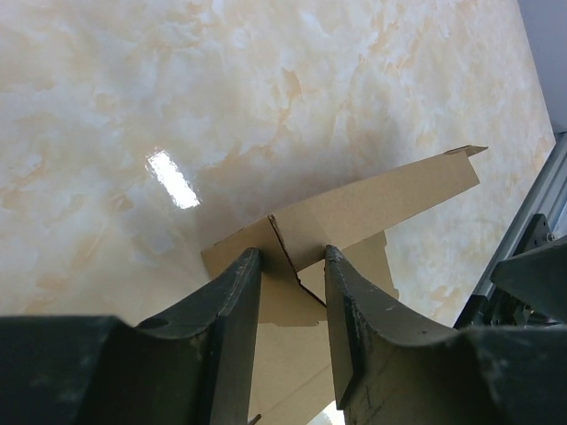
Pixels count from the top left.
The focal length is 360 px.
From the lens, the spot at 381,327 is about 2.7 inches away.
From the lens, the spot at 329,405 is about 10.0 inches away.
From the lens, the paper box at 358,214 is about 6.3 inches away.
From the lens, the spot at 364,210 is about 6.4 inches away.
